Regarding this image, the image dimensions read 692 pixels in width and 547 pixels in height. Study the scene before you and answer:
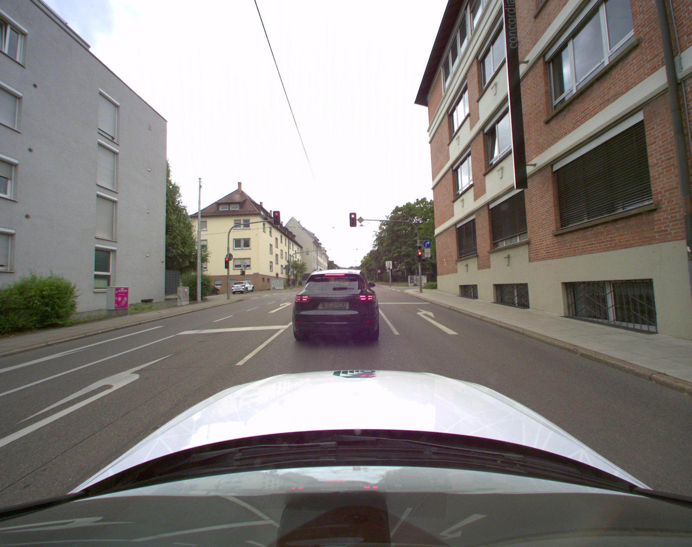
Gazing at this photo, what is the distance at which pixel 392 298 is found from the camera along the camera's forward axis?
1660 centimetres

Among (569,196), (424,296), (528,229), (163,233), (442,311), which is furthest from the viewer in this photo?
(163,233)

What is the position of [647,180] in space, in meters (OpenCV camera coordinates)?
(6.41, -1.95, 5.59)

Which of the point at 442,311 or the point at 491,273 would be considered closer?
the point at 442,311

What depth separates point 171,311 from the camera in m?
12.9

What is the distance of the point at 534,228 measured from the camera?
363 inches

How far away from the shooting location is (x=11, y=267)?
9995mm

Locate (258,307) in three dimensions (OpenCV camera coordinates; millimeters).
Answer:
(-5080, 1890, 14191)

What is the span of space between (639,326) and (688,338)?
3.76 feet

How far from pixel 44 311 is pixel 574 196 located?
56.4 ft

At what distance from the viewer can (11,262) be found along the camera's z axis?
10.0 meters

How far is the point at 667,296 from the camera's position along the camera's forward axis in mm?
5315

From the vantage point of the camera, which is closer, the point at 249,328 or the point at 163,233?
the point at 249,328

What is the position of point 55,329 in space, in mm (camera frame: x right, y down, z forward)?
(-9954, 1915, 8723)

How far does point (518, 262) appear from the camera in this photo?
1002 cm

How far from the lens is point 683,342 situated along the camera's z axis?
15.8ft

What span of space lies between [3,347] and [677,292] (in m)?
15.5

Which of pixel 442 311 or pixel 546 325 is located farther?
pixel 442 311

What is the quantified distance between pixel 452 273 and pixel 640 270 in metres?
11.0

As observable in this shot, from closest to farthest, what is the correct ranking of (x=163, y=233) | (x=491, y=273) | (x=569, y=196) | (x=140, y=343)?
(x=140, y=343)
(x=569, y=196)
(x=491, y=273)
(x=163, y=233)

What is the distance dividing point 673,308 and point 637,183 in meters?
2.81

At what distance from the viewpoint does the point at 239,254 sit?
3766 cm

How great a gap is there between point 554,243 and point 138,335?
13.2m
